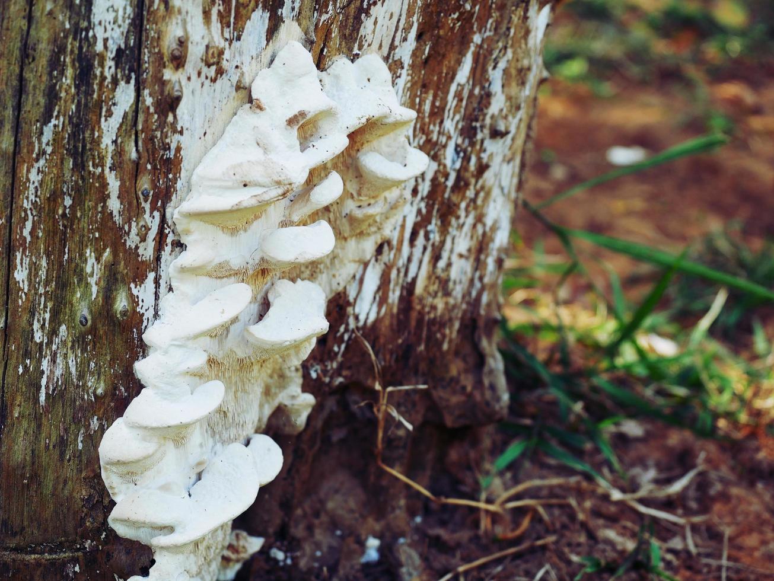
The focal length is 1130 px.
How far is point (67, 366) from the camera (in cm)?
35.7
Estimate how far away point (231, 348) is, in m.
0.362
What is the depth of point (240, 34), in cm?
33.7
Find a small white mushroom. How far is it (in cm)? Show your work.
Position in the image: (190, 507)
Edges: (121, 535), (257, 472)
Apparent size = sqrt((257 - 121)^2 + (535 - 472)^2) = 150 px
Actual size ≈ 4.7 cm
Depth = focal length * actual size / apparent size = 1130 * 4.7 / 150 = 35.4 cm
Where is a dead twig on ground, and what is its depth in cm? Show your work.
Position in the image: (381, 424)
Edges: (354, 331), (452, 504)
Apparent size = sqrt((452 - 354)^2 + (504 - 331)^2) = 199 px
Actual size ≈ 7.7 cm
Depth = focal length * actual size / apparent size = 1130 * 7.7 / 199 = 43.7 cm
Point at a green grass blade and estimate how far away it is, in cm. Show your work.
Position in the image: (645, 165)
Edges: (535, 207), (723, 136)
Apparent size = sqrt((723 - 535)^2 + (207 - 136)^2) = 201 px
Actual size ≈ 9.3 cm
Depth = focal length * actual size / apparent size = 1130 * 9.3 / 201 = 52.3 cm
